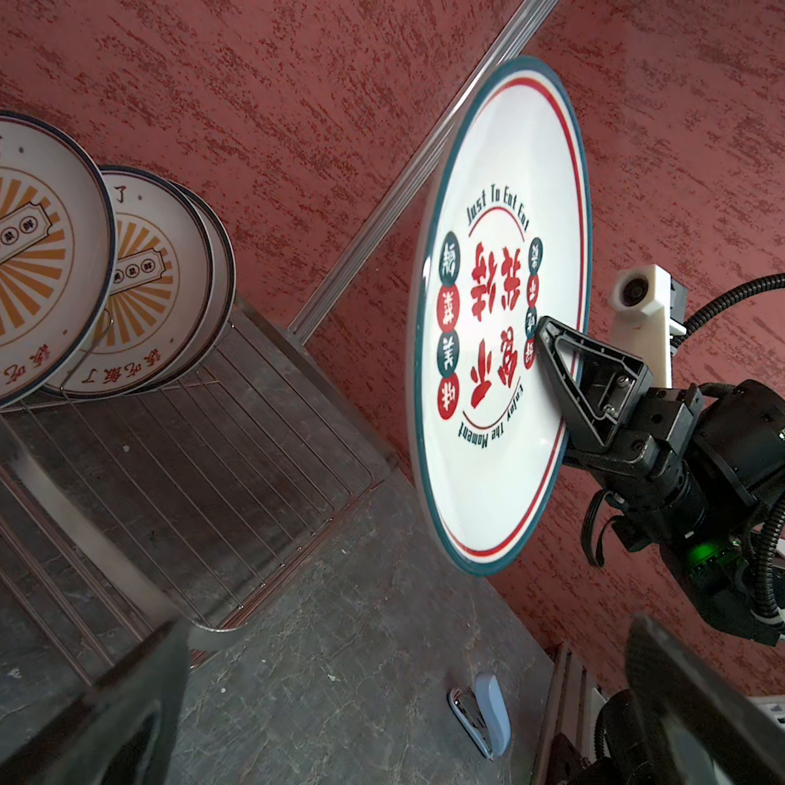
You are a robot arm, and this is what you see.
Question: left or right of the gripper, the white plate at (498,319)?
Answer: right

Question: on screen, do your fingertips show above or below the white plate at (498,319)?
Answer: below

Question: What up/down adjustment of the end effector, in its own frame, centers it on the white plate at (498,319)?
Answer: up by 0.9 inches

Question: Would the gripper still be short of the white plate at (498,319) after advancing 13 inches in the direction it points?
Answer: nope

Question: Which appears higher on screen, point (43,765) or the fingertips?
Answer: the fingertips

